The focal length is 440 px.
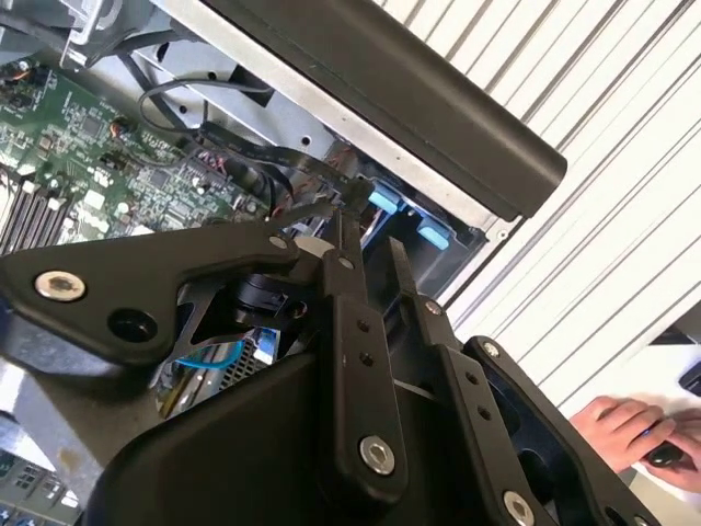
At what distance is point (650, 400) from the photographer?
0.575 metres

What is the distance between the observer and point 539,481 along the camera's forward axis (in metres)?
0.093

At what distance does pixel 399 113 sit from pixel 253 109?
0.346 feet

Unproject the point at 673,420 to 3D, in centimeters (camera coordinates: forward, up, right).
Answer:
(57.4, -21.3, 43.3)

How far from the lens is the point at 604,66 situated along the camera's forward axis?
0.315 meters

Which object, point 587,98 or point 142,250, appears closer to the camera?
point 142,250

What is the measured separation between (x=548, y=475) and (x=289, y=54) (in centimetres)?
16.4

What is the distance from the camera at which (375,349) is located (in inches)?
3.47

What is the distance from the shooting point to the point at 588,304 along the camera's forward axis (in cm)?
40.0

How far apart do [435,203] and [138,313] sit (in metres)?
0.160

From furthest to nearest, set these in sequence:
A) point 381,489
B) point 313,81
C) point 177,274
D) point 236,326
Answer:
point 313,81
point 236,326
point 177,274
point 381,489

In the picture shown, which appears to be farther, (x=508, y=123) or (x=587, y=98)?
(x=587, y=98)

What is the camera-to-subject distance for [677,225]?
36.4 cm

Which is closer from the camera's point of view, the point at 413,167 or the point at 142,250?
the point at 142,250

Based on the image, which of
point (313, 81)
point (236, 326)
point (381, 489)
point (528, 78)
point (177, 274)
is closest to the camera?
point (381, 489)

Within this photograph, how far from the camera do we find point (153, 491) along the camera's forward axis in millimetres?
53

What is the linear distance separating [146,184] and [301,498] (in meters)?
0.337

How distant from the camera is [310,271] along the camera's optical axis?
0.391 ft

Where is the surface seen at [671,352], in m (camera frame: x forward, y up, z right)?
(0.528, -0.112, 0.398)

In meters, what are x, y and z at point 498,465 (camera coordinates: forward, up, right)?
(0.073, -0.034, 0.025)

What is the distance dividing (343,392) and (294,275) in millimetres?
47

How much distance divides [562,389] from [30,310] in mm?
484

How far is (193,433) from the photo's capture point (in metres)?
0.063
